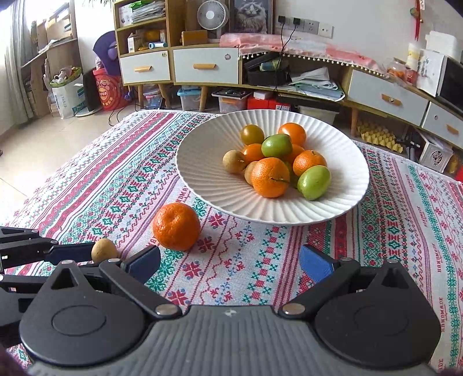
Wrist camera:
(1) To slide the small green fruit @ (314, 182) away from the small brown fruit @ (103, 250), which way should I push it, right or left, from the camera's view?
[1] left
[2] right
Solution: [2]
(2) If you packed items into a bag while scanning the picture left to right, would the large orange @ (176, 222) go in after the small green fruit @ (314, 182)?
[1] no
[2] yes
Solution: [1]
(3) Compared with the large orange @ (176, 222), which side edge of the frame is the small brown fruit @ (103, 250) farther from, right or left?
[1] left
[2] right
Solution: [2]
